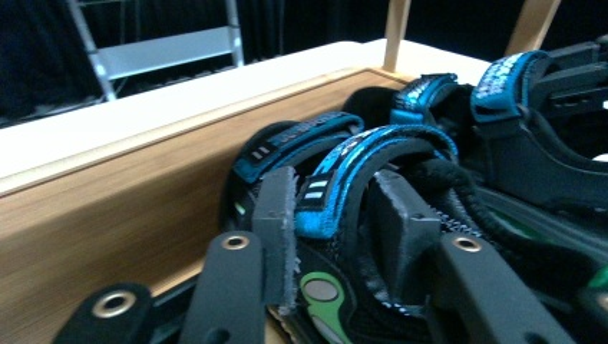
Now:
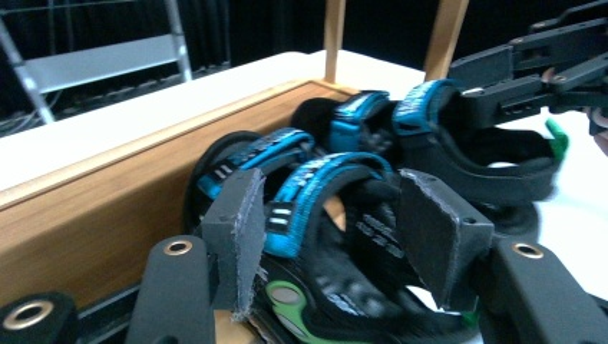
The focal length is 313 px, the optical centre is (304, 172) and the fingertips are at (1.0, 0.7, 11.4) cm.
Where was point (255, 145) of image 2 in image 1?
[299, 127]
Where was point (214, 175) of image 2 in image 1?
[251, 157]
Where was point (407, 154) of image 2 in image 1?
[486, 145]
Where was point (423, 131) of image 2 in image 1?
[511, 115]
